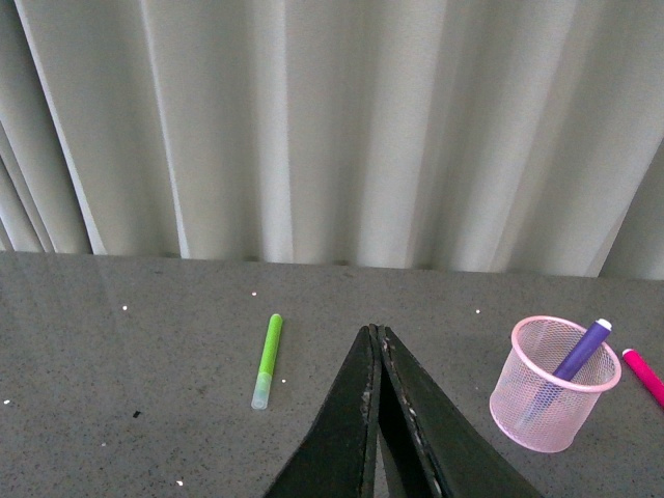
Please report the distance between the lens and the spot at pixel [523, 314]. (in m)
0.566
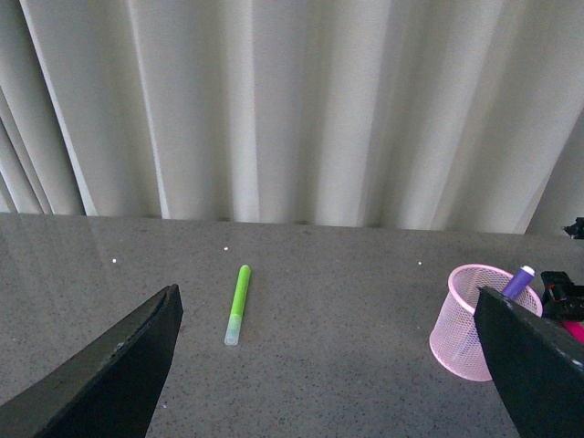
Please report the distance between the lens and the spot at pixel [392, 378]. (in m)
0.399
